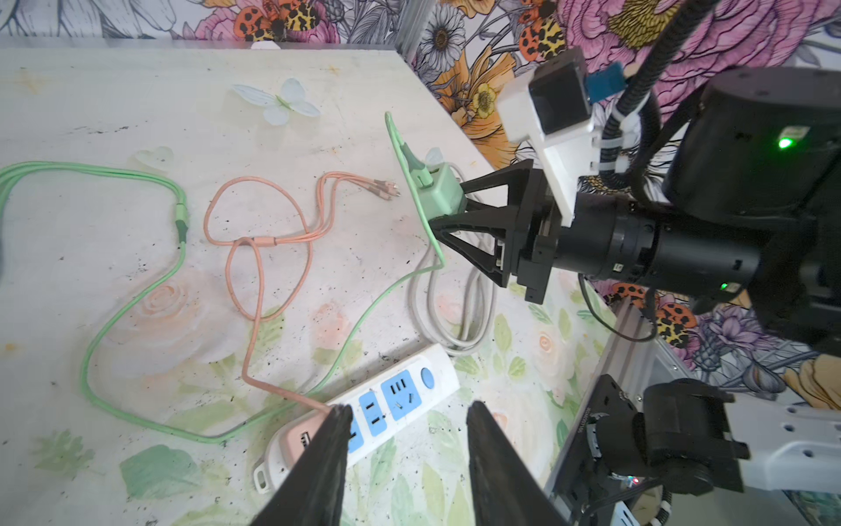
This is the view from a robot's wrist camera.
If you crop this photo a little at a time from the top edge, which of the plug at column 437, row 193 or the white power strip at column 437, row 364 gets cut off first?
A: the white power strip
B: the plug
B
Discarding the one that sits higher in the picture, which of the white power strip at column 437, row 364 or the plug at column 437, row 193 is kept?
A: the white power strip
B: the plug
A
